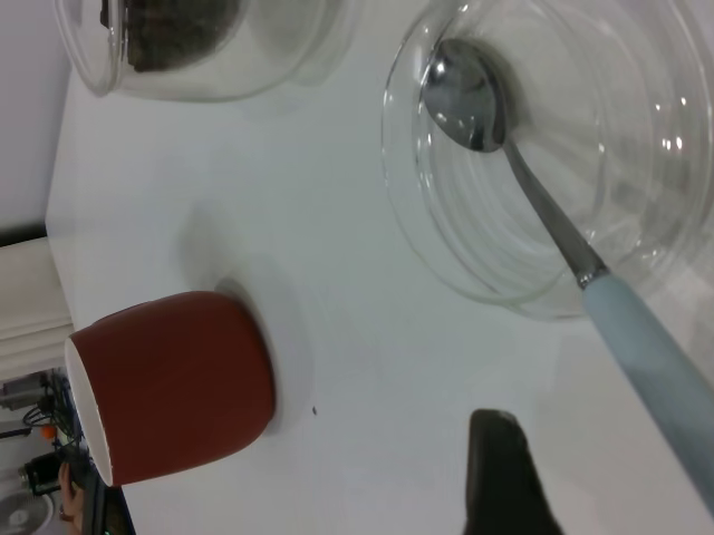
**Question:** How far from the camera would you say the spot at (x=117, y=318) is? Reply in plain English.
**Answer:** The spot at (x=117, y=318) sits 352 millimetres from the camera.

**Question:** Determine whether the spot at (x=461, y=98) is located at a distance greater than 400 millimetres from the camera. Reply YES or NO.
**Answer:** NO

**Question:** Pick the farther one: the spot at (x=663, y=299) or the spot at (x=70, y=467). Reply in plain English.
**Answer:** Of the spot at (x=663, y=299) and the spot at (x=70, y=467), the camera is farther from the spot at (x=70, y=467).

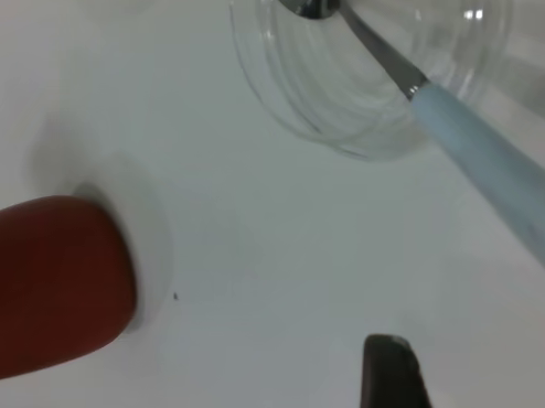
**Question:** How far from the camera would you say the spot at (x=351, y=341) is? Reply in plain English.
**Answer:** The spot at (x=351, y=341) sits 247 millimetres from the camera.

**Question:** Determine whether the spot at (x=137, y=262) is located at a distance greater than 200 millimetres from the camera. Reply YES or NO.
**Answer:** YES

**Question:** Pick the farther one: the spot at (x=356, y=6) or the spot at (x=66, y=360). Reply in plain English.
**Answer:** Of the spot at (x=356, y=6) and the spot at (x=66, y=360), the camera is farther from the spot at (x=66, y=360).

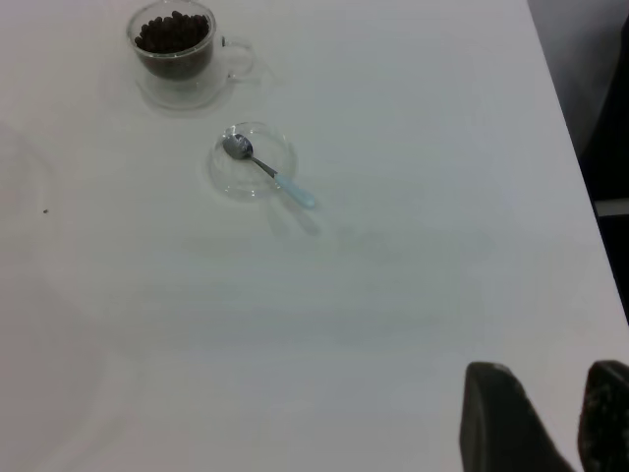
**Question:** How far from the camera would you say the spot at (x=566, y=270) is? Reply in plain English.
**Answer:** The spot at (x=566, y=270) sits 522 millimetres from the camera.

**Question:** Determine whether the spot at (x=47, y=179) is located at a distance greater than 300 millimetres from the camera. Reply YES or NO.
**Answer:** YES

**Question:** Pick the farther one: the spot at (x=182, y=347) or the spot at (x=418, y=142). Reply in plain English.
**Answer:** Of the spot at (x=182, y=347) and the spot at (x=418, y=142), the camera is farther from the spot at (x=418, y=142).

